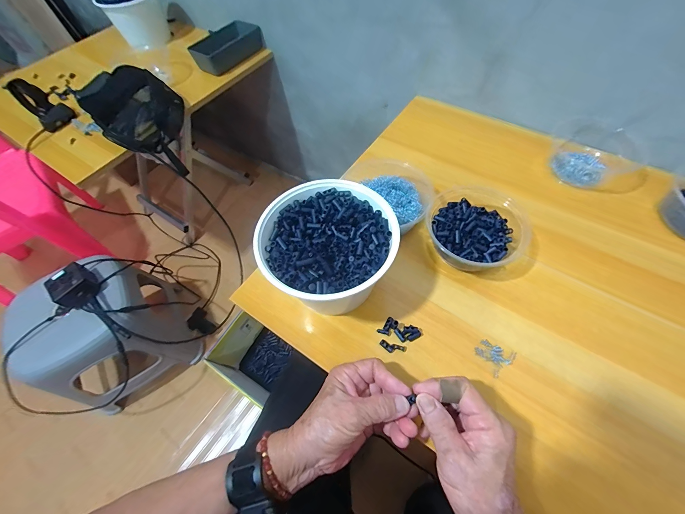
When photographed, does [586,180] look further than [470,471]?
Yes

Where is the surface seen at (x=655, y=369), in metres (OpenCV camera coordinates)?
(0.374, 0.134, 0.352)

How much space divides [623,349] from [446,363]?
0.216 meters

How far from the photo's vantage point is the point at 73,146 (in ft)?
2.208

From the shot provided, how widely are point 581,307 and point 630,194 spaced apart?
0.255 m

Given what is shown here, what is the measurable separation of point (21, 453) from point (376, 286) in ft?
3.782

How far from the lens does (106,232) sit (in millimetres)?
1242

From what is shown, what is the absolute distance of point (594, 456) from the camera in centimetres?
31.5

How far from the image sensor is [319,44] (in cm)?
71.8

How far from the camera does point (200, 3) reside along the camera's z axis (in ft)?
2.921

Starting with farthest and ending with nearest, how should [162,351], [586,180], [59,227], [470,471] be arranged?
[59,227] > [162,351] > [586,180] > [470,471]

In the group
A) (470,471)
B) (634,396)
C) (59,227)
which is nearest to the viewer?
(470,471)

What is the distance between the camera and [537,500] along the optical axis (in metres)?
0.296

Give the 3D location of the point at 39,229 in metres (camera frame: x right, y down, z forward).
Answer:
(-0.864, -0.078, 0.841)

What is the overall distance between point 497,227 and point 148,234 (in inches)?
50.70

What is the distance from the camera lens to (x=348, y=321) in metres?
0.410

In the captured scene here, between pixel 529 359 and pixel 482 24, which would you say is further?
pixel 482 24

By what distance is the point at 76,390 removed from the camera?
0.694 m

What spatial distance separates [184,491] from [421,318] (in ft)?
1.036

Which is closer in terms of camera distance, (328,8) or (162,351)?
(328,8)

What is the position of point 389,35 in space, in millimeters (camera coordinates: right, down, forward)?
(97, -456, 608)

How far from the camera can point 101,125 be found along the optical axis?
718 millimetres

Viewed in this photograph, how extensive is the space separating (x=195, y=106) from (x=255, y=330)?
606 mm
